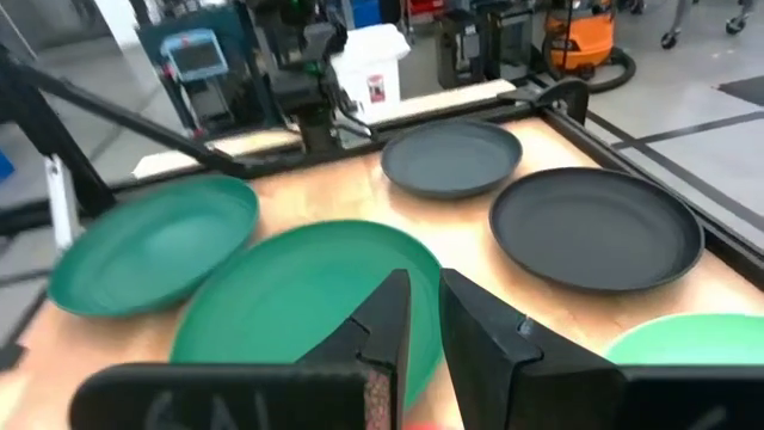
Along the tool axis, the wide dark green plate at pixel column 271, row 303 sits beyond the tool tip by 0.243 m.
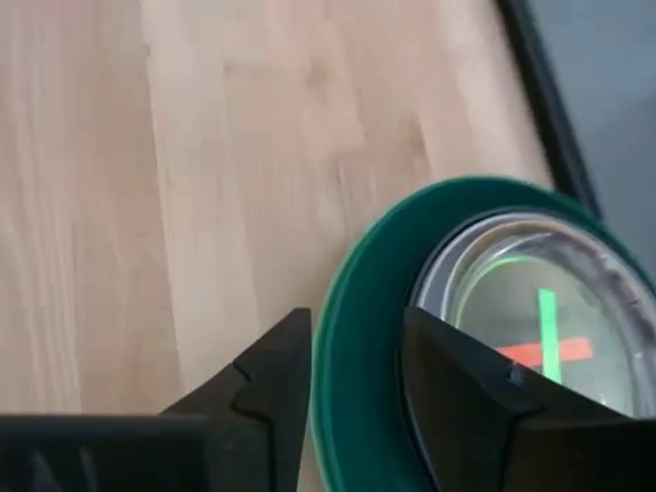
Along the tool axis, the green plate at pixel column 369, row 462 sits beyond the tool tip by 0.050 m.
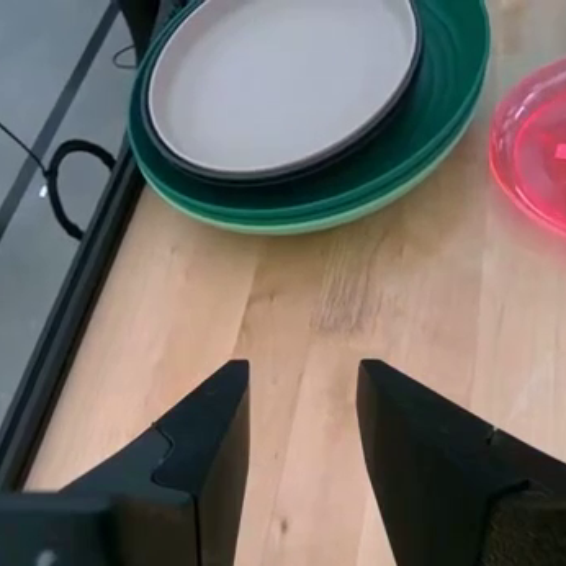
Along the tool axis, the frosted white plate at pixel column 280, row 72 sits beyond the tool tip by 0.313 m.
